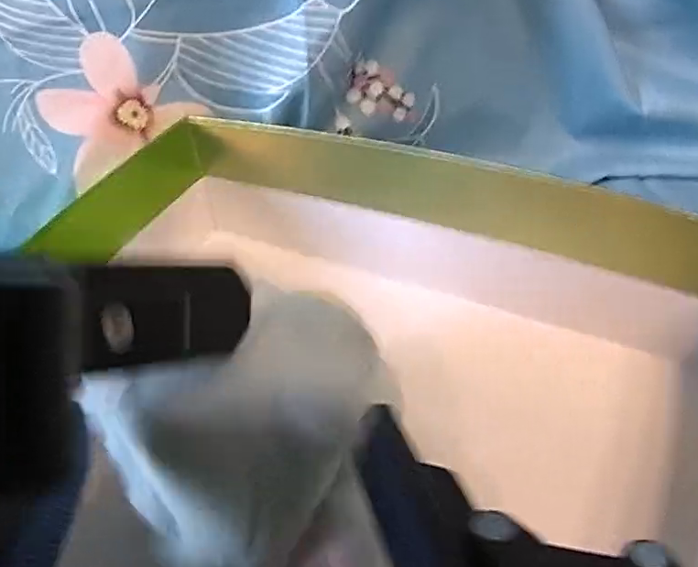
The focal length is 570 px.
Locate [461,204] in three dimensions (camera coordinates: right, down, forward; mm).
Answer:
(45, -30, 218)

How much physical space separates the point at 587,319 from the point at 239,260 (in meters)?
0.168

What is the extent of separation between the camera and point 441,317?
0.245 meters

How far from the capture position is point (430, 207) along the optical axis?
22.5cm

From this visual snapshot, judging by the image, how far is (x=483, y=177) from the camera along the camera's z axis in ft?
0.674

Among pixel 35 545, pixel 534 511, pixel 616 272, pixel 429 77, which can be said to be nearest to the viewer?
pixel 35 545

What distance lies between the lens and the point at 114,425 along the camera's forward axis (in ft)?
0.400

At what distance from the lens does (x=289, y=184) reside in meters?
0.250

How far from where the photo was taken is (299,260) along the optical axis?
0.274m

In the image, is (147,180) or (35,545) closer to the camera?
(35,545)

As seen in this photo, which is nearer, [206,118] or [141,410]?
[141,410]

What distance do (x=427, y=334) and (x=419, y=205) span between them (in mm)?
54

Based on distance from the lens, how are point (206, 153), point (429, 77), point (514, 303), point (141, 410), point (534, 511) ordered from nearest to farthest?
point (141, 410)
point (534, 511)
point (514, 303)
point (206, 153)
point (429, 77)

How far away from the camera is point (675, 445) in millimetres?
186

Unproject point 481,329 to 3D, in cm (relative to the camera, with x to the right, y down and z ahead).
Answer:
(5.7, 1.9, 23.7)

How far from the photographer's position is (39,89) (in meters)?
0.232

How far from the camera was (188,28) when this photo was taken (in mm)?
233

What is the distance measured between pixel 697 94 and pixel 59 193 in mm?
391

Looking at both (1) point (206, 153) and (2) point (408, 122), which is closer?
(1) point (206, 153)

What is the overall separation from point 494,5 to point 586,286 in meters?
0.168

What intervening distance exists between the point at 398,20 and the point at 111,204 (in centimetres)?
16.5

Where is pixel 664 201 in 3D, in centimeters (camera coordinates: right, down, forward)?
(19.9, -4.8, 30.8)

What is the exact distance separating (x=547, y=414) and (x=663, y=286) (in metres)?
0.067
